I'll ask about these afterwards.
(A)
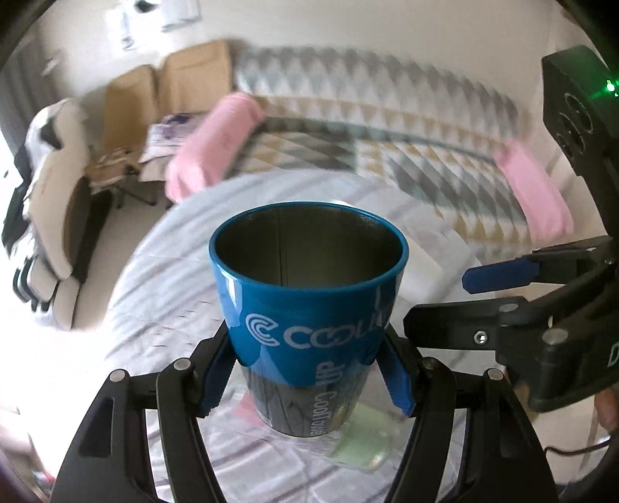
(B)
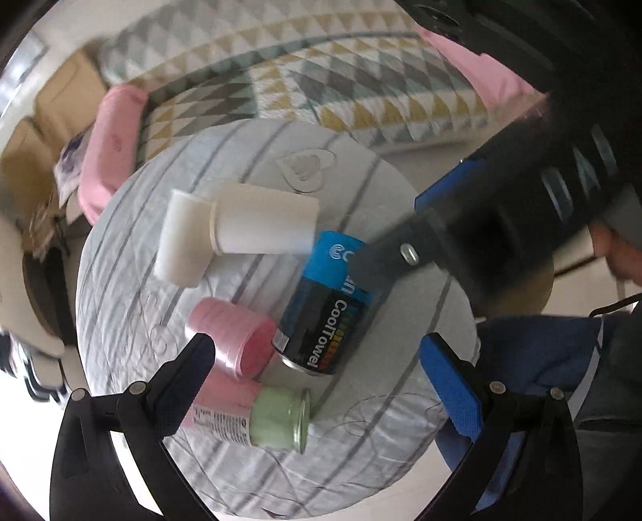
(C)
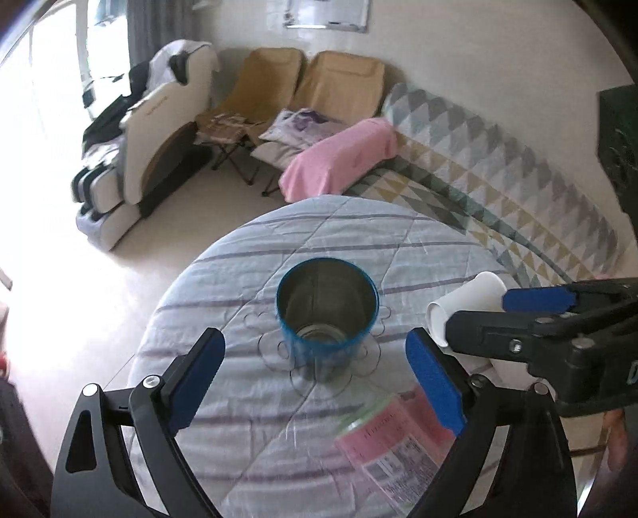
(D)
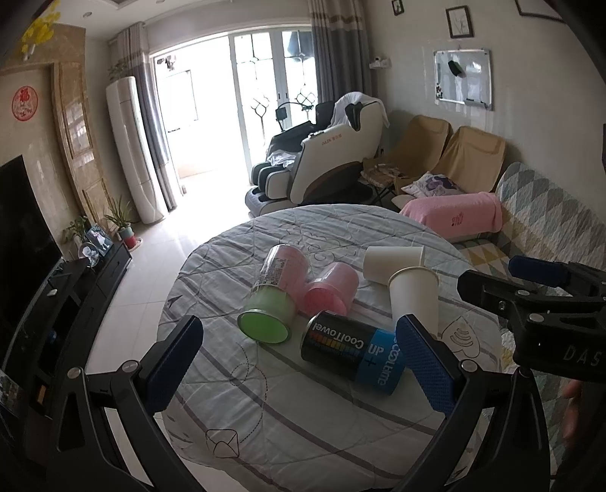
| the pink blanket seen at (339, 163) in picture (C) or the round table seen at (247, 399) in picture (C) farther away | the pink blanket |
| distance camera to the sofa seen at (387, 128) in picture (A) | 0.998 m |
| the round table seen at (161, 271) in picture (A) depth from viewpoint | 0.289 m |
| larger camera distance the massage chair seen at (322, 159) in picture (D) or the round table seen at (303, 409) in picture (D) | the massage chair |
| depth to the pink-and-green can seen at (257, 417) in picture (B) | 0.175 m |
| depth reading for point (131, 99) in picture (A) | 1.029 m |
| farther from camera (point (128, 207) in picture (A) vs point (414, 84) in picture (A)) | point (128, 207) in picture (A) |
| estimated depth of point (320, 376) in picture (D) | 0.234 m |
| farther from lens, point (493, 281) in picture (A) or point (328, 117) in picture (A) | point (328, 117) in picture (A) |
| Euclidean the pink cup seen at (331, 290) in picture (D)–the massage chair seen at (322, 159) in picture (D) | 1.613 m |
